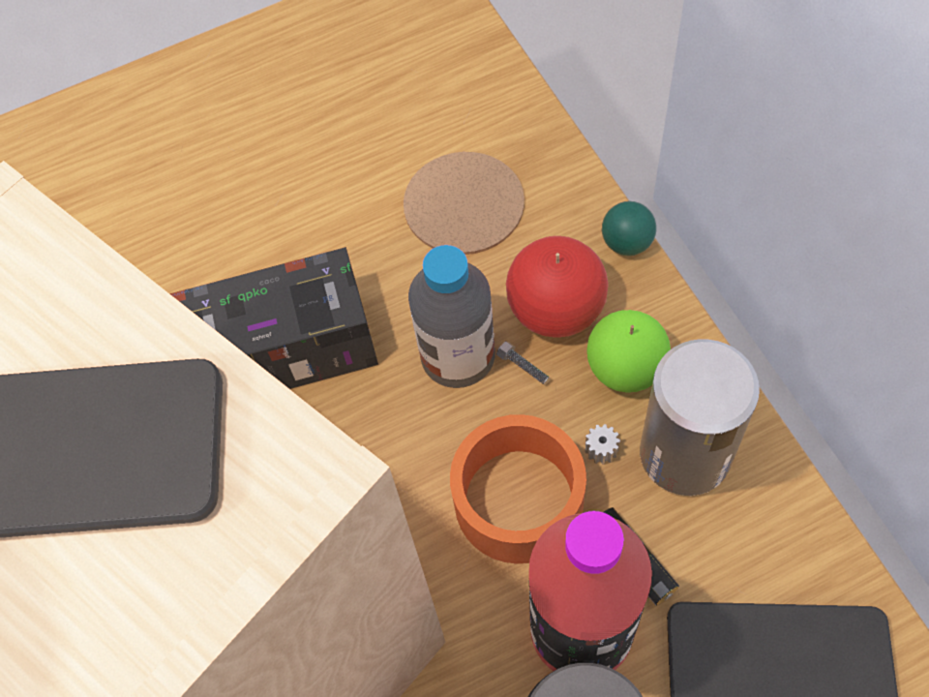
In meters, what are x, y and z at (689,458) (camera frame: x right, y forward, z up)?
(0.148, 0.743, -0.072)

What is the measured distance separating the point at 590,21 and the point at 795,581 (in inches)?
51.79

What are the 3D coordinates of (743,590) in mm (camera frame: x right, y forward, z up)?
(191, 776, -165)

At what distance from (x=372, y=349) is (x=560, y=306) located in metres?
0.145

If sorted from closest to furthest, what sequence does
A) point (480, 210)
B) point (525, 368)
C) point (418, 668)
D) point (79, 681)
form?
point (79, 681) < point (418, 668) < point (525, 368) < point (480, 210)

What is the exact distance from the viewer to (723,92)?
136.2cm

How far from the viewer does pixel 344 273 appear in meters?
0.828

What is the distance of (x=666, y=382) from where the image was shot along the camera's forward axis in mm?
716

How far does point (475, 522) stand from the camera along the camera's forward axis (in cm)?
75.9

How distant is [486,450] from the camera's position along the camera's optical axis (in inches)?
31.93

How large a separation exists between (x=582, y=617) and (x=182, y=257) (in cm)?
47.7

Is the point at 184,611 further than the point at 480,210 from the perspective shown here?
No

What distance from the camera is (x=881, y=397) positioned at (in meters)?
1.330

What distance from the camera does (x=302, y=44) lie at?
40.31 inches

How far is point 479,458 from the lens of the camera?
0.812 m

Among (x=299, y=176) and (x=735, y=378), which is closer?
(x=735, y=378)

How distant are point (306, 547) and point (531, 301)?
0.392 metres
